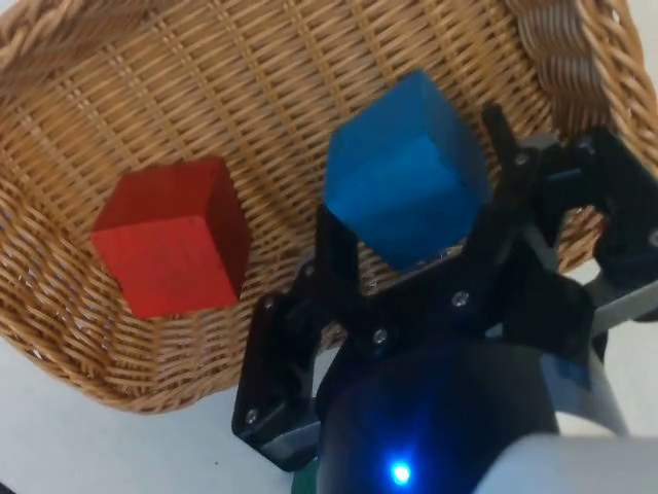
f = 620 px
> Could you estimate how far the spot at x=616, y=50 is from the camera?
Along the camera's viewing axis, the spot at x=616, y=50 is 8.2 inches out.
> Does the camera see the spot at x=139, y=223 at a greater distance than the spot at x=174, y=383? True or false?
False
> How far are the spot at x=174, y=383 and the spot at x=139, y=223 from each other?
The spot at x=174, y=383 and the spot at x=139, y=223 sit about 4.4 inches from each other.
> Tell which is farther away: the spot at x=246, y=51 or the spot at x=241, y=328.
Depth comparison of the spot at x=246, y=51 and the spot at x=241, y=328: the farther is the spot at x=241, y=328.
